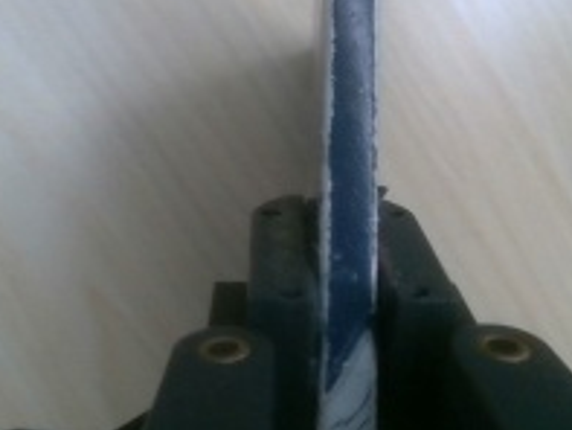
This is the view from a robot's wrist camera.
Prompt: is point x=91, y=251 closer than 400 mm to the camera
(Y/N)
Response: Y

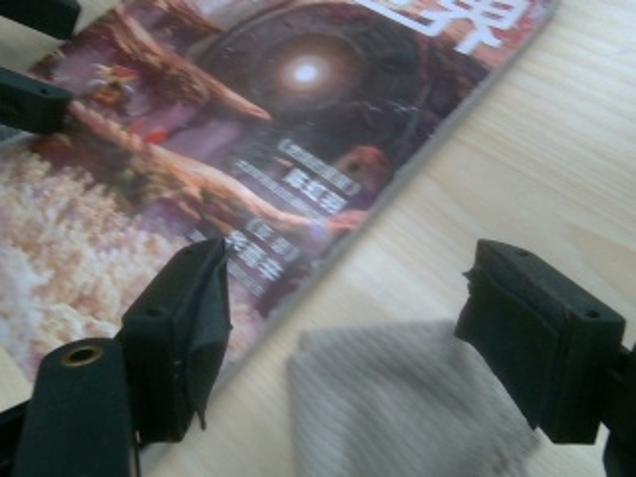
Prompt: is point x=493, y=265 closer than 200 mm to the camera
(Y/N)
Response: Y

